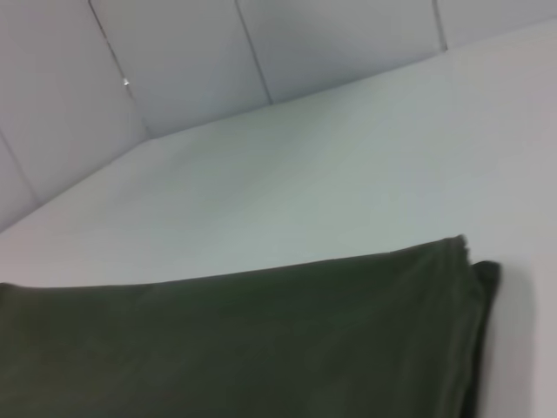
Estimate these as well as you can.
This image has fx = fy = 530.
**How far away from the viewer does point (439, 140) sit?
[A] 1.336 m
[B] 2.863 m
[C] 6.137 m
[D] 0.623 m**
D

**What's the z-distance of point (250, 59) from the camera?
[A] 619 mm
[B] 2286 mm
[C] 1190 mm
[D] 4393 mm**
C

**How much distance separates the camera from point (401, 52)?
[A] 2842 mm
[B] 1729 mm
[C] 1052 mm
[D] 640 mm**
C

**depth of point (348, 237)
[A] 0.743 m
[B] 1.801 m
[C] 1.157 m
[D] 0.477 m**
D

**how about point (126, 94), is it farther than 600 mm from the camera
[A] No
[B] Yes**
B

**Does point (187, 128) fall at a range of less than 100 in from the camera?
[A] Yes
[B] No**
A

